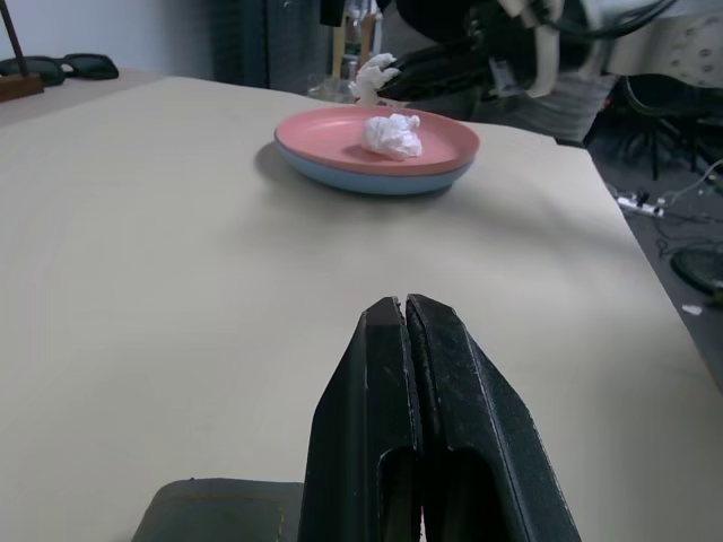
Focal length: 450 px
Question: Of the point at x=453, y=92 and the grey case at x=216, y=508, which one is farther from the camera?
Answer: The point at x=453, y=92.

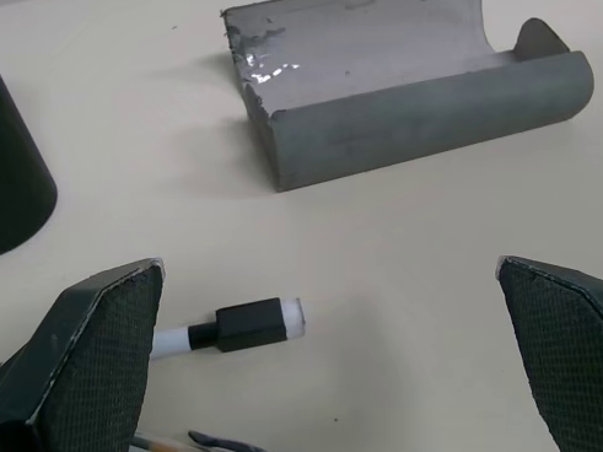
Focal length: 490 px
Question: Of the point at x=294, y=376 and the point at x=270, y=20, which one is farther from the camera?
Answer: The point at x=270, y=20.

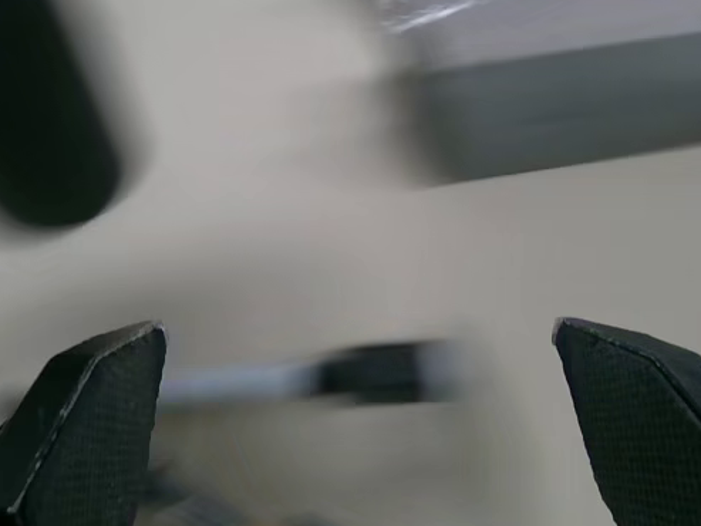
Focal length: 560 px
Question: Of the markers at x=324, y=374 and the point at x=600, y=467, which one is farther from the camera?
Answer: The markers at x=324, y=374.

